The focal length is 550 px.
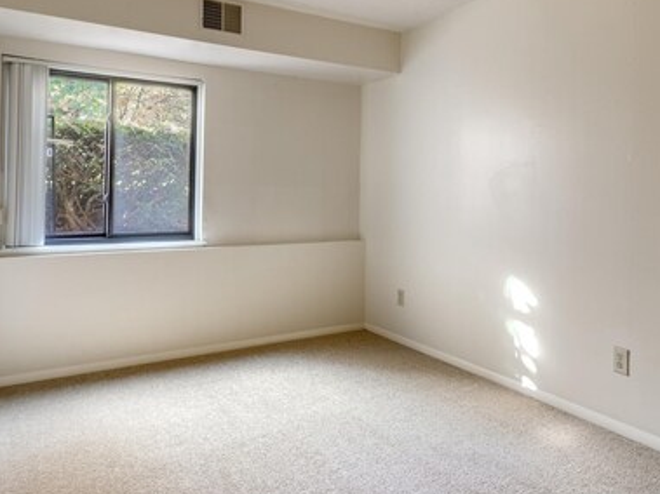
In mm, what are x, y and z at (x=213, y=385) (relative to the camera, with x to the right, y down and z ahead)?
(-705, 850, 3551)

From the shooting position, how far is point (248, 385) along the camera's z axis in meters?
3.53

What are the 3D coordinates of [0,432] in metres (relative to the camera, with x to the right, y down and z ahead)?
(-1.59, 0.90, 2.93)

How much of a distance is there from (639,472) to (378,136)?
10.2ft

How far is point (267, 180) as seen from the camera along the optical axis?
14.6ft

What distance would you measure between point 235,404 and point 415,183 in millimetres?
2027

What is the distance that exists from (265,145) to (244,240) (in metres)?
0.78

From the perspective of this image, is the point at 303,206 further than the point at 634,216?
Yes

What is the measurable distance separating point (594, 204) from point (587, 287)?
44 cm

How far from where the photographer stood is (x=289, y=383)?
11.6 feet

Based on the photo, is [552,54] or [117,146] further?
[117,146]

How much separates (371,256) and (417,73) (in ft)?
5.15

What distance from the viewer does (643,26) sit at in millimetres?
2433

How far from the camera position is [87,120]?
3944 mm

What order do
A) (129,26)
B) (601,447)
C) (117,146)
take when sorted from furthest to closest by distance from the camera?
(117,146)
(129,26)
(601,447)

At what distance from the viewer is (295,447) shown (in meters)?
2.66

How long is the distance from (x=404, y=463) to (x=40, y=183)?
2.83 meters

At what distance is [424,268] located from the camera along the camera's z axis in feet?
13.4

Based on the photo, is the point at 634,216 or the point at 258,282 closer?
the point at 634,216

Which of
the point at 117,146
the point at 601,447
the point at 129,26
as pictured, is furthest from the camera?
the point at 117,146

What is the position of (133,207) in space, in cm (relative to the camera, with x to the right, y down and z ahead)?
(-140, -29, 415)

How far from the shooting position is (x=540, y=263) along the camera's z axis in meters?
3.08

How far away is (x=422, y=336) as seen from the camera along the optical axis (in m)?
4.15
